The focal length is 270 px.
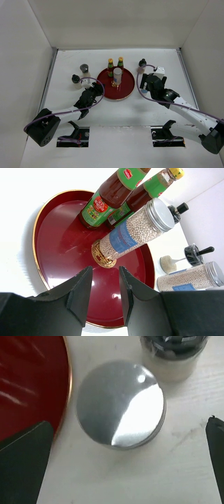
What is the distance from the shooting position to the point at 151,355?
0.24 metres

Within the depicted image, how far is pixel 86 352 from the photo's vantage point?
33.7 cm

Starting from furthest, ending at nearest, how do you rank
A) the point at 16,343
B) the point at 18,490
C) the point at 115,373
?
the point at 16,343 → the point at 115,373 → the point at 18,490

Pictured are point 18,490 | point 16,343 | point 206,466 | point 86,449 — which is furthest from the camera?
point 16,343

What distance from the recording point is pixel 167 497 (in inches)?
12.07

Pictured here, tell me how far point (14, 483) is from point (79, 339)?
0.857 ft

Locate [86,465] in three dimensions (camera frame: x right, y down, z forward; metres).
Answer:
(-0.029, 0.051, 0.324)

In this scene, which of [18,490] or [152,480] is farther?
[152,480]

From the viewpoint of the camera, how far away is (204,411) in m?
0.31

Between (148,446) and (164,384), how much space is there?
0.08 meters

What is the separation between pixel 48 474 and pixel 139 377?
203mm

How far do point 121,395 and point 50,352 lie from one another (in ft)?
0.65

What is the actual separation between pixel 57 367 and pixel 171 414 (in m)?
0.15

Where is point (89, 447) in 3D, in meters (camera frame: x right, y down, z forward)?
(-0.025, 0.032, 0.326)

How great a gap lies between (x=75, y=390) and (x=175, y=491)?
165 mm

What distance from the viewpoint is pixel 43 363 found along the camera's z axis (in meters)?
0.34

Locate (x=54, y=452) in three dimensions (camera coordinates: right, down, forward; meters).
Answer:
(-0.067, 0.037, 0.332)

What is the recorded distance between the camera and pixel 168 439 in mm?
312

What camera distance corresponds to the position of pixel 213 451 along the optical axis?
0.13 m

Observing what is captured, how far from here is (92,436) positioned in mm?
177

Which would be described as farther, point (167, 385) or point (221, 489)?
point (167, 385)

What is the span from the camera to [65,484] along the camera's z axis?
0.33 m
